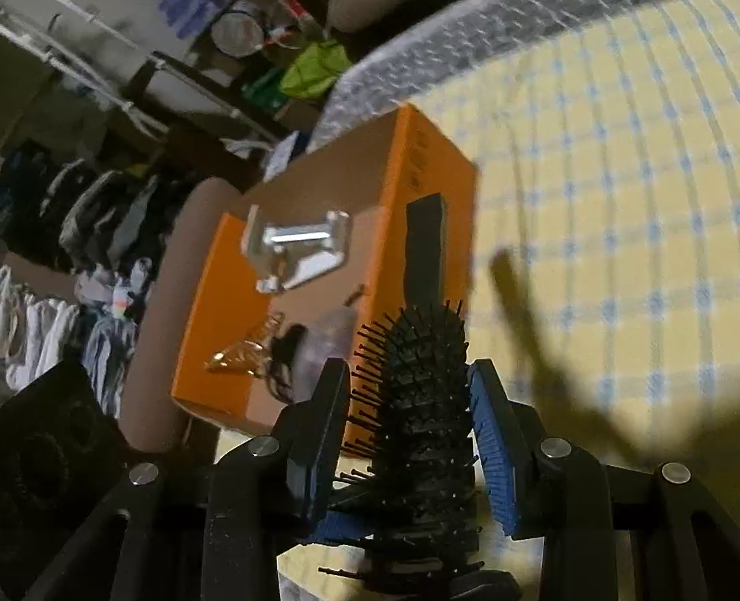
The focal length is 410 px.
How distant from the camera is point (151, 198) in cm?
99.0

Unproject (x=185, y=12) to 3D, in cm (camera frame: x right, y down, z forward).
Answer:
(-88.9, -128.0, 139.9)

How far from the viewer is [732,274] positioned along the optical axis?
160mm

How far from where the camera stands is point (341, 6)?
95.7 centimetres

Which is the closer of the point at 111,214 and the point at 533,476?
the point at 533,476

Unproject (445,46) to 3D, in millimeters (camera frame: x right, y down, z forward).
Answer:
(93, -326, 451)

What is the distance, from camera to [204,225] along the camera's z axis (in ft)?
3.147

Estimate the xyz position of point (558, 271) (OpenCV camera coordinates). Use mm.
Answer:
(122, -17, 247)

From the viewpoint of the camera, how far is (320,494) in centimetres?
7.8

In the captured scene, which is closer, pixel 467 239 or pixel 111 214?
pixel 467 239

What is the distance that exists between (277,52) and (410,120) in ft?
4.350

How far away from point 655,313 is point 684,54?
21.8 centimetres

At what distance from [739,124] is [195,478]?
329 millimetres

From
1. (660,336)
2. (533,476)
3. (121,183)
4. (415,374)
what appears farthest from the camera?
(121,183)

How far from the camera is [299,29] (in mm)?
1163

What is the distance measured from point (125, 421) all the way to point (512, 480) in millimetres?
998

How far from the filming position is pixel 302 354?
12.15 inches

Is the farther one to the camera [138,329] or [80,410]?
[138,329]

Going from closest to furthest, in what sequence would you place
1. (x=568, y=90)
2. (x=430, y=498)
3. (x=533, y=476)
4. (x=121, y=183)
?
1. (x=533, y=476)
2. (x=430, y=498)
3. (x=568, y=90)
4. (x=121, y=183)

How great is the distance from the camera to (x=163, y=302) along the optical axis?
0.900 meters

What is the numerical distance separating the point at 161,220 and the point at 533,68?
3.252 feet

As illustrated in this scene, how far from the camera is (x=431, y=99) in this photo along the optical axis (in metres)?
0.421

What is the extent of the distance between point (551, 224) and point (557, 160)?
0.057 m
